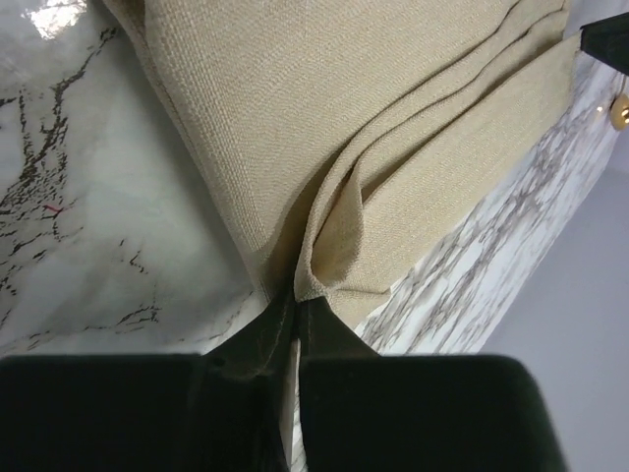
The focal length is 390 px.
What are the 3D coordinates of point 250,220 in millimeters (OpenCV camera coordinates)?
(-21, -5, 119)

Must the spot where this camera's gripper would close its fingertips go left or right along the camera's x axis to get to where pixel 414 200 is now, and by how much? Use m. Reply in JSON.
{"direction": "right", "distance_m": 0.051}

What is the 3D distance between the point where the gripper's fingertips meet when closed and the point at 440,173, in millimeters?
90

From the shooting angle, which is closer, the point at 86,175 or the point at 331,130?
the point at 86,175

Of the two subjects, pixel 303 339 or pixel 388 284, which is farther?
pixel 388 284

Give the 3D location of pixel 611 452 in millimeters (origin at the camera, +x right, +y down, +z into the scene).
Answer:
(402, 293, 522)

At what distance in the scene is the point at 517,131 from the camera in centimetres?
22.4

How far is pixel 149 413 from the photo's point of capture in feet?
0.10

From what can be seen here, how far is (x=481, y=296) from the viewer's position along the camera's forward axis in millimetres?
445

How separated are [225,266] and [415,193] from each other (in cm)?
9.2

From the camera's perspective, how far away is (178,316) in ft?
0.43

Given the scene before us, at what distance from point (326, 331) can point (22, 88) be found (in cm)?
8.2

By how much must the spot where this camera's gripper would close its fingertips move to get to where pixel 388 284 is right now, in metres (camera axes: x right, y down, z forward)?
(0.042, 0.004, 0.045)

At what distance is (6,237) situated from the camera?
3.32 inches

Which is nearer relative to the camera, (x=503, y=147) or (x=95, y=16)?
(x=95, y=16)

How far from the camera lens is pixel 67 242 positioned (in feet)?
0.31

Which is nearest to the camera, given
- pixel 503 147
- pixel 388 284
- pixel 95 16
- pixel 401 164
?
pixel 95 16

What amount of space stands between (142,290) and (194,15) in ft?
0.25

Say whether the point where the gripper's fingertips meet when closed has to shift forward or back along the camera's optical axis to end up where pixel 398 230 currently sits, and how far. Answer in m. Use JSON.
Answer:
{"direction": "forward", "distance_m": 0.029}

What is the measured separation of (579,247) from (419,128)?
0.68m

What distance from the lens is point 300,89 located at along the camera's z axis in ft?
0.38

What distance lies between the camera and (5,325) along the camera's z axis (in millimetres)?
92

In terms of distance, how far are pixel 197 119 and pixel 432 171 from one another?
12.0 centimetres

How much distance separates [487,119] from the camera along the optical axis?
19.7 centimetres

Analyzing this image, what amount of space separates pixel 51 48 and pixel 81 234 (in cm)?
4.2

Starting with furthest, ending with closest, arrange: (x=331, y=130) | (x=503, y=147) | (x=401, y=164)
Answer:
1. (x=503, y=147)
2. (x=401, y=164)
3. (x=331, y=130)

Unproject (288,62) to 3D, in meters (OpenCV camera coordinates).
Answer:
(-0.008, -0.049, 0.107)
